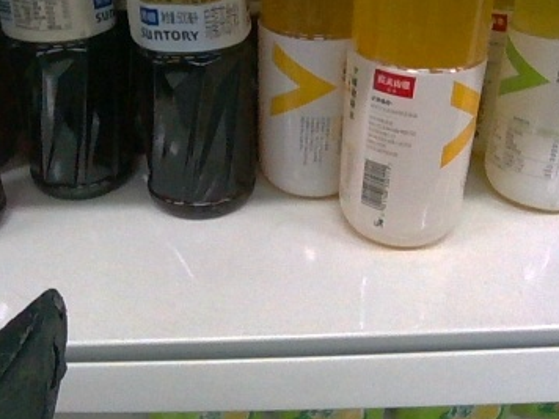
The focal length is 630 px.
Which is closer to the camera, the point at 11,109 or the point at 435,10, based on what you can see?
the point at 435,10

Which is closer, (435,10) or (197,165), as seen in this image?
(435,10)

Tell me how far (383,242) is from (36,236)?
0.615 feet

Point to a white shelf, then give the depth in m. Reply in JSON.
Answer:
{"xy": [299, 377], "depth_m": 0.286}

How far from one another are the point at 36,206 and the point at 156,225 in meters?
0.07

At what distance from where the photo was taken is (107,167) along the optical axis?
36.6cm

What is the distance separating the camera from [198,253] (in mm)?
331

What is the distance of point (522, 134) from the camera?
343mm

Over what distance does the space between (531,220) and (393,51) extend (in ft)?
0.47

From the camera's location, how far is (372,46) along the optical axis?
11.08 inches

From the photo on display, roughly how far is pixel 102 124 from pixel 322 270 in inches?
5.82

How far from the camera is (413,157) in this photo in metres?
0.30

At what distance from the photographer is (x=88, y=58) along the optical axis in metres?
0.32

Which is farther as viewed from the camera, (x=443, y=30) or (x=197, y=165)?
(x=197, y=165)

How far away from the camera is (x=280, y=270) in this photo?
0.32 m

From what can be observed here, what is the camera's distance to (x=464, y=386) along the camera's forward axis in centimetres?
29.2

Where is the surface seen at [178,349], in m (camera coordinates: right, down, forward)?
(-0.045, 0.062, 0.284)

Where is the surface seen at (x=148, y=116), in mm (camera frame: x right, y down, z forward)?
(-70, -49, 330)
